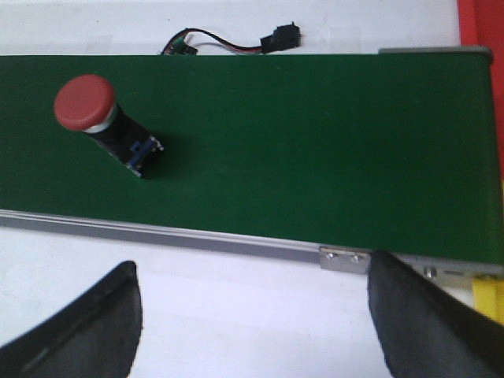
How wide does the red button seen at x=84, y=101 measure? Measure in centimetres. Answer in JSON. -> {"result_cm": 3.6}
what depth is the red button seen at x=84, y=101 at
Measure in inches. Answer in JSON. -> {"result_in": 9.0}
